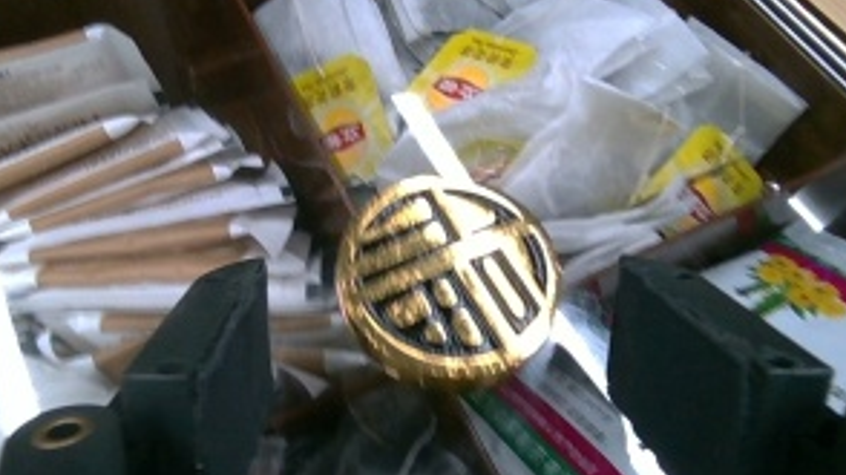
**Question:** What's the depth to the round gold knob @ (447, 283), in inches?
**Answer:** 3.5 inches

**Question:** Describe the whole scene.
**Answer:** A round, gold-coloured object with a raised character sits between two dark gripper jaws, above a dark wooden tray or drawer split into compartments. Slim white and brown paper packets are stacked on the left, and pale sachets with yellow and red tags fill the compartment at the top. At the lower right are packages, one of them printed with yellow flowers.

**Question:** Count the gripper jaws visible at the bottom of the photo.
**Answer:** Two dark gripper jaws are visible.

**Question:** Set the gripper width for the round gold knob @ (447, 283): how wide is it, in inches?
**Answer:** 1.2 inches

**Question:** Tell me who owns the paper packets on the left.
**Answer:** The photo doesn't show who owns those packets, so I can't tell.

